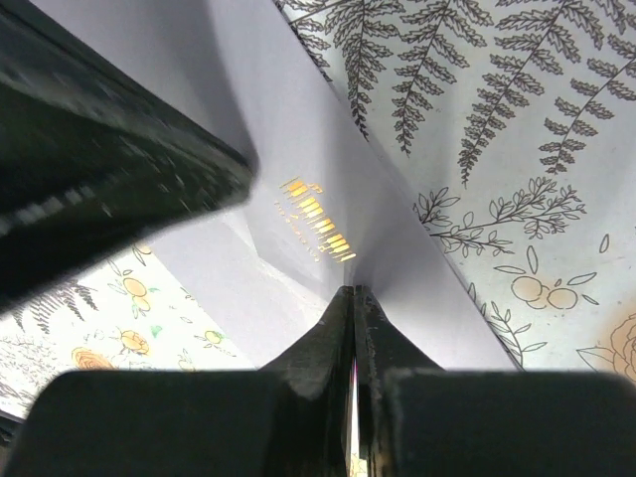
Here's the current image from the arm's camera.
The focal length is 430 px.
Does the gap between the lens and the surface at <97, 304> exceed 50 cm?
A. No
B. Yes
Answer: A
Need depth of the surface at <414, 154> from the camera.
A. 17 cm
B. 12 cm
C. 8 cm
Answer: B
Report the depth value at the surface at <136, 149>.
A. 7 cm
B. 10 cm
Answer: B
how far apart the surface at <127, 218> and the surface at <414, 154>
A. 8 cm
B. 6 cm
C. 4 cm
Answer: A
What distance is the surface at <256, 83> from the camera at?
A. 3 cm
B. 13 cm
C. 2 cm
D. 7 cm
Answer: B
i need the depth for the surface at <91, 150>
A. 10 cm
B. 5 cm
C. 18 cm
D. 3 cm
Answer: A
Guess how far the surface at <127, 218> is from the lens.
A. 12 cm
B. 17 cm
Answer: A
